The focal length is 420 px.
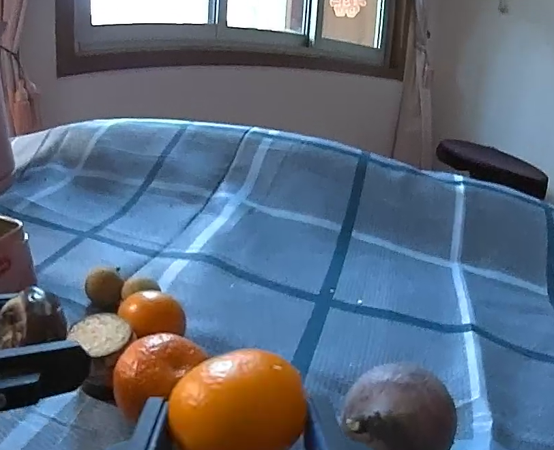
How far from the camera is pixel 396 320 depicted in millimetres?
262

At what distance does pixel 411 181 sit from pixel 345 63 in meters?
1.699

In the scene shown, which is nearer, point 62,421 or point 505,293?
point 62,421

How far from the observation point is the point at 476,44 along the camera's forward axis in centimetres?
215.0

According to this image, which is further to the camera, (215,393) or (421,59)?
(421,59)

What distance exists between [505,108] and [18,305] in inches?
101.42

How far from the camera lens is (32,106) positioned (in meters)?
0.936

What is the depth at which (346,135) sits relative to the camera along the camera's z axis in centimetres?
210.8

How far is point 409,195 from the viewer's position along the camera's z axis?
39.1cm

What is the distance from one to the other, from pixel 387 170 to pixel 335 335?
0.222m

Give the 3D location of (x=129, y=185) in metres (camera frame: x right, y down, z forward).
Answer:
(-0.150, -0.045, 0.413)

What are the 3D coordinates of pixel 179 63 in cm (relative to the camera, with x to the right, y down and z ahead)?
(-31.5, -56.4, 132.6)

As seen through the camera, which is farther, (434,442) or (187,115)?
(187,115)

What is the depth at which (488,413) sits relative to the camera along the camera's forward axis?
18.3 centimetres

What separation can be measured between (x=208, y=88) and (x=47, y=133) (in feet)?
3.307

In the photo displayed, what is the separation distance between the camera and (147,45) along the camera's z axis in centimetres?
125.7

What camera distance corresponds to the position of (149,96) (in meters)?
1.295

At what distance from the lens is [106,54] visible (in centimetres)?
113.3

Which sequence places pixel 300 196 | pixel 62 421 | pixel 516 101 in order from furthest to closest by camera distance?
pixel 516 101 → pixel 300 196 → pixel 62 421

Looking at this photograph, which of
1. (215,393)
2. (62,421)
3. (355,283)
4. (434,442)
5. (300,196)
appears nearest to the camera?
(215,393)

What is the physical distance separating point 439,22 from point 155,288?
8.465 ft

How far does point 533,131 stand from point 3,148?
2.453 m

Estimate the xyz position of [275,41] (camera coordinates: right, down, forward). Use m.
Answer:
(0.012, -0.797, 1.680)
